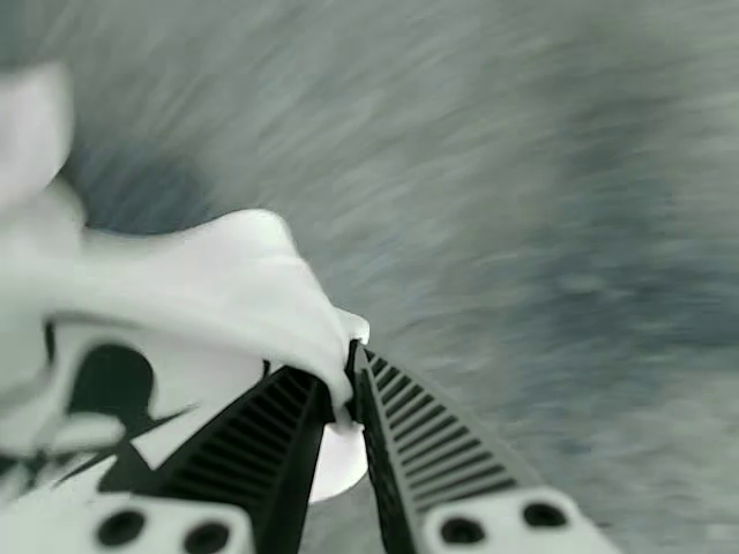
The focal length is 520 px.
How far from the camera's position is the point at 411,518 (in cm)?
7.4

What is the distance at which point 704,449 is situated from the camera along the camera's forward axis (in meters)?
0.206

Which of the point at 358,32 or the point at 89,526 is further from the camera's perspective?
the point at 358,32

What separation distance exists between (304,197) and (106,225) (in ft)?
0.237

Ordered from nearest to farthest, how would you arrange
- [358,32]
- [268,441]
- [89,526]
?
[89,526]
[268,441]
[358,32]

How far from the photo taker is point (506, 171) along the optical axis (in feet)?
0.610

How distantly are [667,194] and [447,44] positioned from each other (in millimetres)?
94

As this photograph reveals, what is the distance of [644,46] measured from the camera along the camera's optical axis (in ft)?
0.582

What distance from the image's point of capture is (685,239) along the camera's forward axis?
191 millimetres

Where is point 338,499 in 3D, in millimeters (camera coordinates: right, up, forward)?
(-9, -91, 209)

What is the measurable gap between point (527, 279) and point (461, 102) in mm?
68

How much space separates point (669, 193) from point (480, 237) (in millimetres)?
68

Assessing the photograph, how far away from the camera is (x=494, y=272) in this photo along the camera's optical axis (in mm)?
194

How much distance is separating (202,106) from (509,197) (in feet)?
0.369

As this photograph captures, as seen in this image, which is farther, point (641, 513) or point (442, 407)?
point (641, 513)

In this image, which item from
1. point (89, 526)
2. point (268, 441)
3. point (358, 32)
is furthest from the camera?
point (358, 32)

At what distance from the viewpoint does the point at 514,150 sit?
18.4 cm

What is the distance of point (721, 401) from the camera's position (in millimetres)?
203

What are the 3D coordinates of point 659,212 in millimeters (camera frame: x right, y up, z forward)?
(107, 21, 189)

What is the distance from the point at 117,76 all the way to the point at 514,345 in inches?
6.76

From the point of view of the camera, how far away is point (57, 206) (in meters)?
0.188

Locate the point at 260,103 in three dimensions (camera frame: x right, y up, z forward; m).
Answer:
(-0.035, 0.058, 0.182)

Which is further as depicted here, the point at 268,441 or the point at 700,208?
the point at 700,208
